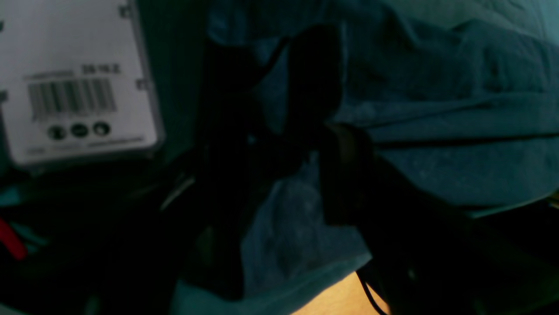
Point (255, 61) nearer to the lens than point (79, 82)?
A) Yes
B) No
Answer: B
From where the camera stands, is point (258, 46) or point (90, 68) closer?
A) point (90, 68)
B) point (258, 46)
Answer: A
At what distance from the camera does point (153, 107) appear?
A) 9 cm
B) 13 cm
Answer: A
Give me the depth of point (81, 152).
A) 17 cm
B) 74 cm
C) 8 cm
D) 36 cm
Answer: C
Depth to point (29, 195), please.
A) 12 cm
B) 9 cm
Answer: B
